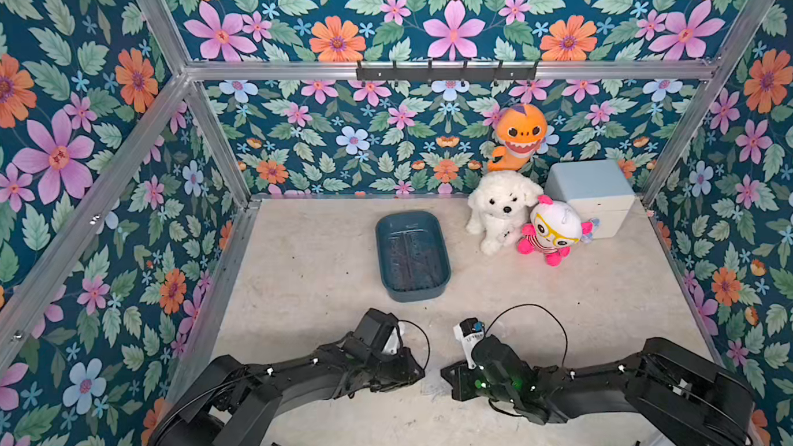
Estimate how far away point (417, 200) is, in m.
1.238
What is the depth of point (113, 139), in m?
0.772
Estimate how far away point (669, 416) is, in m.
0.455
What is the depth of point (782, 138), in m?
0.805
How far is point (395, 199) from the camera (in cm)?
124.8
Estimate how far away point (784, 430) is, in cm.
80.8
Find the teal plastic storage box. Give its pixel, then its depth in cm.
(412, 248), 111.9 cm
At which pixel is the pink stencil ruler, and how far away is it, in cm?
(406, 252), 109.4 cm
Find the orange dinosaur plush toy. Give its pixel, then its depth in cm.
(521, 130), 98.3 cm
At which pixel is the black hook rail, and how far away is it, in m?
(459, 71), 0.930 m
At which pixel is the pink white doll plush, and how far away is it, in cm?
(555, 227), 96.5 cm
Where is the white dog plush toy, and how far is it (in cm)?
(499, 201), 98.1 cm
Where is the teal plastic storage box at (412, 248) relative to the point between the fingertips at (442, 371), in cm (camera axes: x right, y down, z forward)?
-6.9, -25.2, 23.1
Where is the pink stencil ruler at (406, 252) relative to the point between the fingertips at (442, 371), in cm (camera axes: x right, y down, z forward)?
-8.5, -24.2, 20.6
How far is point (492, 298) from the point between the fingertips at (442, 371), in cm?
22.7
